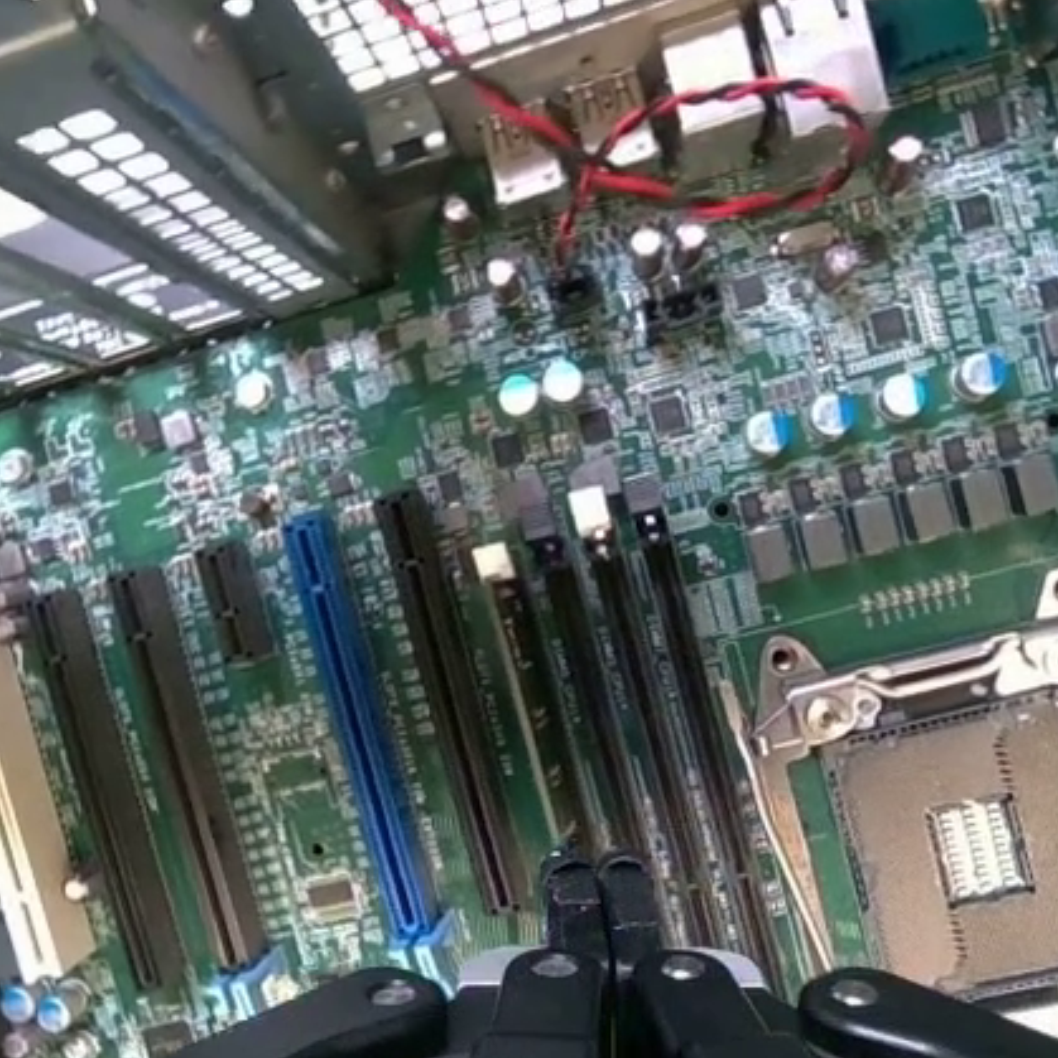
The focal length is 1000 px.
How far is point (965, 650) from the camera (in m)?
0.196
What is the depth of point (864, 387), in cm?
19.8
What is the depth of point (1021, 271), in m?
0.193
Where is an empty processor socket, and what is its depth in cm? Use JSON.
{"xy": [988, 837], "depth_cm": 20.0}
